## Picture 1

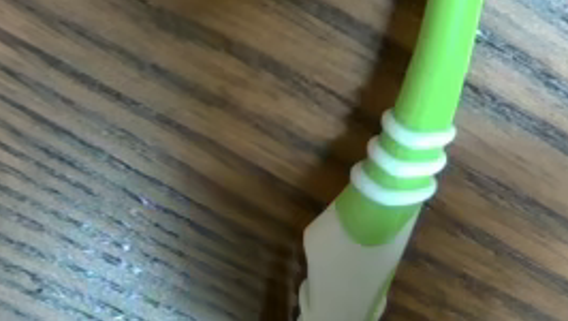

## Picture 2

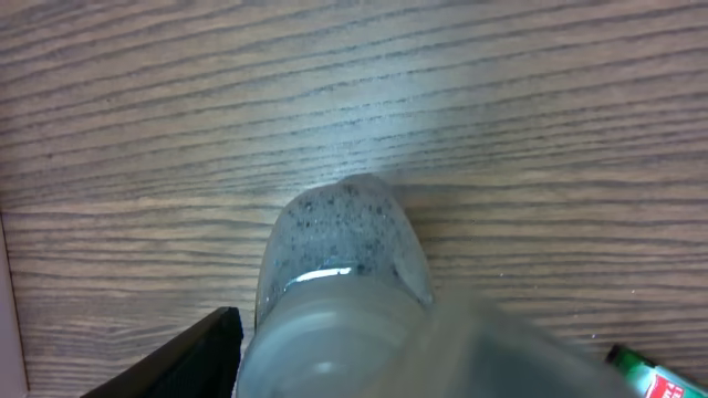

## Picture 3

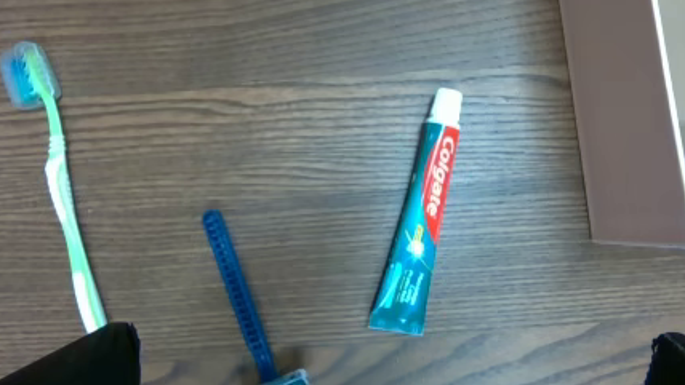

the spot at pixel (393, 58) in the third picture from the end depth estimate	81 millimetres
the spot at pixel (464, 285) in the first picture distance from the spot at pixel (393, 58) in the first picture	33 millimetres
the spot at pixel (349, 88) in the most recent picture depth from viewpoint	325 millimetres
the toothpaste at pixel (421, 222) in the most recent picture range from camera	299 millimetres
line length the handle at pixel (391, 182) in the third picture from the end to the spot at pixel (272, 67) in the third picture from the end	20 millimetres
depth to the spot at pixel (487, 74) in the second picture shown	177 millimetres
